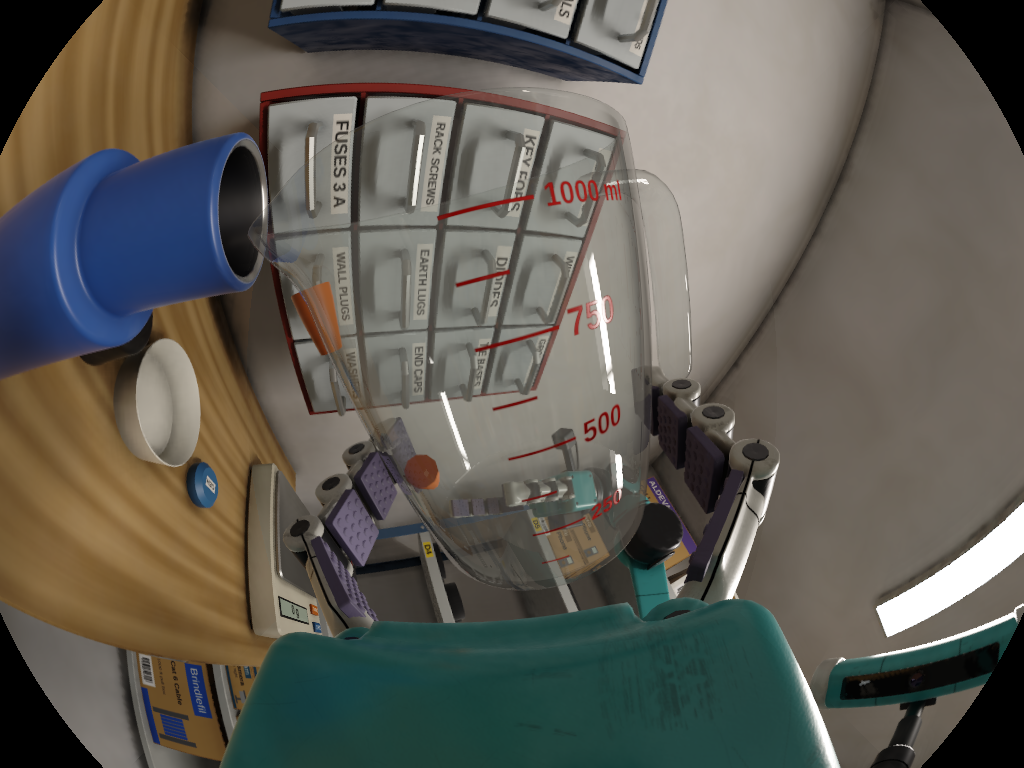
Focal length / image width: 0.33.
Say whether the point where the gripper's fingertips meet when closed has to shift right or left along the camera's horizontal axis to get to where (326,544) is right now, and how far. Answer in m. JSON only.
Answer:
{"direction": "left", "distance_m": 0.057}

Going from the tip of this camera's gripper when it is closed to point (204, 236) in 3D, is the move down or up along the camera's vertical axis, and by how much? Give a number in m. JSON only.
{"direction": "up", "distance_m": 0.055}

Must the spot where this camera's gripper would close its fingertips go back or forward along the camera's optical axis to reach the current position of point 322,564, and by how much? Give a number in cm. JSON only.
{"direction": "back", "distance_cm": 7.7}

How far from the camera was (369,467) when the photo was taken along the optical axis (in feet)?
0.386

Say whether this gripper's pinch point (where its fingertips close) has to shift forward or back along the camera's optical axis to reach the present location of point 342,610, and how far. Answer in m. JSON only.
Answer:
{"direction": "back", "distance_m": 0.090}

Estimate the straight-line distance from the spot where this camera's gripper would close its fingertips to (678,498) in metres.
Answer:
1.878

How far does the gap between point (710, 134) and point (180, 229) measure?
834 mm

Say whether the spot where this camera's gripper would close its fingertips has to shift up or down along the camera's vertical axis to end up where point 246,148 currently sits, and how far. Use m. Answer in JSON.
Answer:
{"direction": "up", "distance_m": 0.093}

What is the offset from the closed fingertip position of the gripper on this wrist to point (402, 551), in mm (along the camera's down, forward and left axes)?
(687, 1099, 462)

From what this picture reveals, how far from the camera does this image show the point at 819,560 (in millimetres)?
844

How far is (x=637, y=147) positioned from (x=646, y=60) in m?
0.290

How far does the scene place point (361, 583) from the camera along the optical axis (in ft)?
3.617

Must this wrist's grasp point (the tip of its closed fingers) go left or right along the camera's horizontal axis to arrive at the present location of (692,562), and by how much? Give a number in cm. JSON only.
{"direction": "right", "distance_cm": 3.2}

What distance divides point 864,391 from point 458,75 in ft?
4.778

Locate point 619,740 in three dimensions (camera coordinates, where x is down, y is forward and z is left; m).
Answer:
(0.037, 0.020, -0.011)

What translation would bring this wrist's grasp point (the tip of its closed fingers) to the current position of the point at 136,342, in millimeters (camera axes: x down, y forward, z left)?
(-52, 9, 325)

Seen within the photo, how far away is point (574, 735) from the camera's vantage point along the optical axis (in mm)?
21

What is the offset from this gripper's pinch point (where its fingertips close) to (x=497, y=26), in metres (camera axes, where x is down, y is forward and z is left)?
(-0.341, 0.034, 0.016)

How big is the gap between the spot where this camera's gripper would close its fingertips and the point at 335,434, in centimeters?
79.2

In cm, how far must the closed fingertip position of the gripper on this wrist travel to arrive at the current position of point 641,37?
37.0
